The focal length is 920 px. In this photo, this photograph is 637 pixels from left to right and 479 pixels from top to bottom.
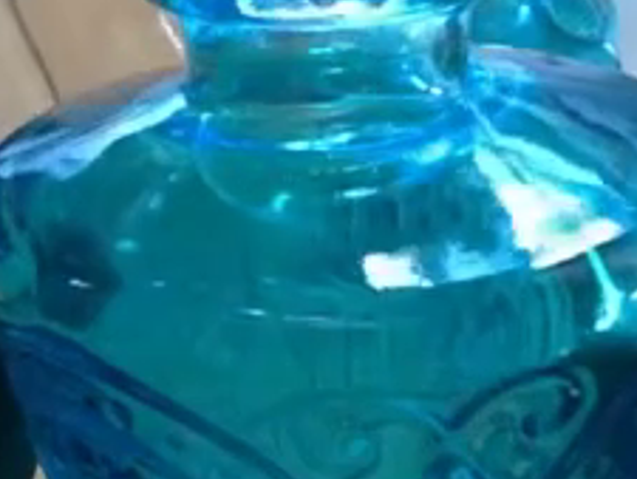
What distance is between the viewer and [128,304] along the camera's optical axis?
0.226 feet

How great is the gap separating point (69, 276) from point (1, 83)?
0.481 meters

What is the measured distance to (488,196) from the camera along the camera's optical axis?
2.76 inches

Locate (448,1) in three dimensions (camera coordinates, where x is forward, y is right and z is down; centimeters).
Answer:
(7.5, 1.1, -1.9)

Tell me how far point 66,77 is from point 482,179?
32.4 cm

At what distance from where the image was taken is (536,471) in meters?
0.072

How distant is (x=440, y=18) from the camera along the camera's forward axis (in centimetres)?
7.5

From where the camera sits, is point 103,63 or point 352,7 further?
point 103,63

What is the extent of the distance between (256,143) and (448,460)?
0.091 feet

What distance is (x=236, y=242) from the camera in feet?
0.222

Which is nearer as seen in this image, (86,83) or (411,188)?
(411,188)

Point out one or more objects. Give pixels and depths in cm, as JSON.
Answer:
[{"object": "teal-blue vase", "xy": [360, 265], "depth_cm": 6.5}]

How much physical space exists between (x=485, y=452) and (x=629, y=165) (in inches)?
1.02

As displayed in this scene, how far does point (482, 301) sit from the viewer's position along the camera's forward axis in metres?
0.065

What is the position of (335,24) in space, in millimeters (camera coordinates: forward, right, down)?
(73, 1, -17)

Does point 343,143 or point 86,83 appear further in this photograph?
point 86,83

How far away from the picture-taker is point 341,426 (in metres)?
0.067

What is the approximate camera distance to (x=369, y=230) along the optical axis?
6.7 centimetres
